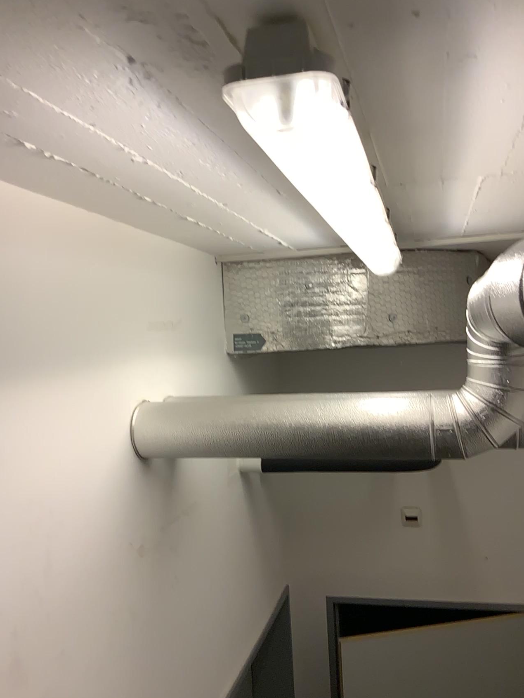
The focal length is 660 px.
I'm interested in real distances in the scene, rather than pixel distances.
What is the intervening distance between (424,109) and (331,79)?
0.30m

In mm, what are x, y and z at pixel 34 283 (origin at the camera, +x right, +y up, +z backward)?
(-432, 125, -1260)

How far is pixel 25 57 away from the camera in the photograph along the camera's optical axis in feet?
2.20

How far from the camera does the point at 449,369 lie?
10.00ft

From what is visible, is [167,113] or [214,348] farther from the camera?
[214,348]

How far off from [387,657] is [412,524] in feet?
1.93

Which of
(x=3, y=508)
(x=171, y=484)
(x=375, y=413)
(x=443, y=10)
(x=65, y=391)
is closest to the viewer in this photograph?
(x=443, y=10)

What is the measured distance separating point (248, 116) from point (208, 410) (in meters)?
1.05

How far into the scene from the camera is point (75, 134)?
91 centimetres

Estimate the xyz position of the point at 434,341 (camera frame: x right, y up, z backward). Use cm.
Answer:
(78, 3, -296)

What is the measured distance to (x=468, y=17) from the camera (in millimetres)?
629

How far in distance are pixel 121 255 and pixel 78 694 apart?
98 cm

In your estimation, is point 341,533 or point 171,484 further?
point 341,533

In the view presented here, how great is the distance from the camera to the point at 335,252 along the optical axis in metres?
2.16

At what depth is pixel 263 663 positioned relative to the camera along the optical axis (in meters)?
3.07

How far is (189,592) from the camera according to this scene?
1962 millimetres

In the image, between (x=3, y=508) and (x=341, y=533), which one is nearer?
(x=3, y=508)

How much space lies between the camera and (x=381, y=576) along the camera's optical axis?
3107 mm

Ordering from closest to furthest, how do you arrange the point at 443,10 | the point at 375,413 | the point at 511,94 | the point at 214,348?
the point at 443,10, the point at 511,94, the point at 375,413, the point at 214,348

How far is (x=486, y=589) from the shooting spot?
3.01 metres

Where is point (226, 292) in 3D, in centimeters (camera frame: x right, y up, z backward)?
(-13, 20, -239)

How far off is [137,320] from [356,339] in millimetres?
900

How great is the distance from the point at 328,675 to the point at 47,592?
2371 mm
